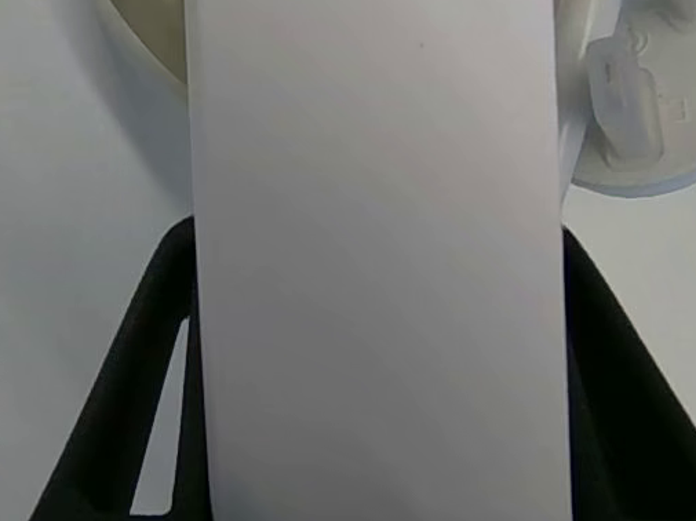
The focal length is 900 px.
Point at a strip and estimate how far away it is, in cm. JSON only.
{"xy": [375, 229], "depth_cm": 8.0}
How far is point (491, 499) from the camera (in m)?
0.08
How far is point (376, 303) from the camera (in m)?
0.08
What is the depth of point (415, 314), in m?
0.08
